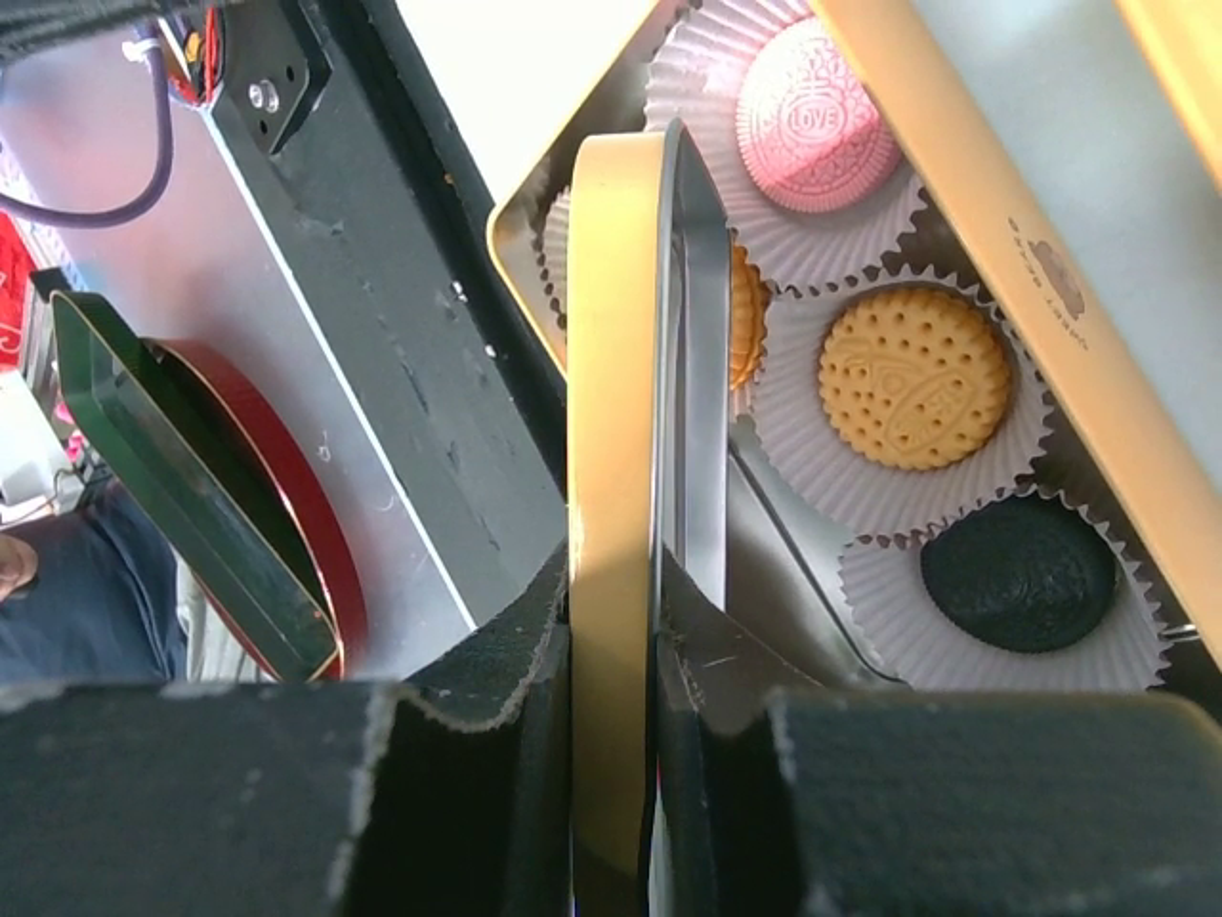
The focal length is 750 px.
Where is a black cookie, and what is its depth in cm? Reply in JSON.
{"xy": [1020, 572], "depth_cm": 18.8}
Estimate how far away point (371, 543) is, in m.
0.461
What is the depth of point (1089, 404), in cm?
14.1
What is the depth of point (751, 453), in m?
0.235
